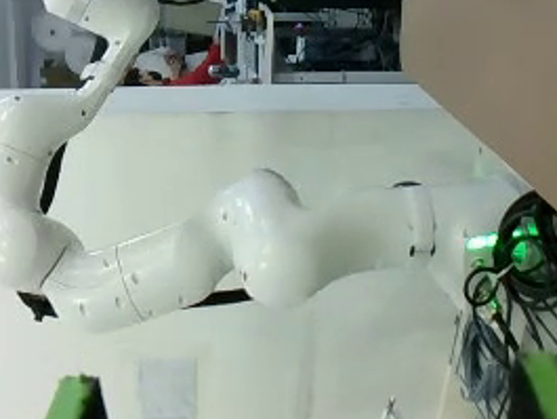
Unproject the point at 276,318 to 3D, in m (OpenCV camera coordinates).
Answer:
(-0.005, 0.307, 2.121)

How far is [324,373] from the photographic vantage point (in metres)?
2.228

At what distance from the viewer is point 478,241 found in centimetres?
91.7

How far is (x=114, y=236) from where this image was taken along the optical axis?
1.934m

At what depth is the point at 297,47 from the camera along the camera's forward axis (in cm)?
333.1

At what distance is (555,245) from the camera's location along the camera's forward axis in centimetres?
83.0

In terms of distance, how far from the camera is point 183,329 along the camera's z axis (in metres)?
2.089

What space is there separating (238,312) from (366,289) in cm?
36.4

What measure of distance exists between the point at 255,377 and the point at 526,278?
1.431 meters

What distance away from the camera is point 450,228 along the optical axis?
0.925 metres

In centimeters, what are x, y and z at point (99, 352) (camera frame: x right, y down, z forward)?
(-49.7, 40.6, 207.6)

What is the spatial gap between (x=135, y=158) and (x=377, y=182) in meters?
0.629

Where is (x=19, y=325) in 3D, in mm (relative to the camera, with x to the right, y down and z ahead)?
(-705, 326, 1998)

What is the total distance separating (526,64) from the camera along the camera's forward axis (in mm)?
689

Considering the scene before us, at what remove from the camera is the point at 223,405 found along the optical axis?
7.281ft

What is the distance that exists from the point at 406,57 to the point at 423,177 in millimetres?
1025

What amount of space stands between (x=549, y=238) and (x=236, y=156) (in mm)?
1149

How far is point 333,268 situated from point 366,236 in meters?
0.057
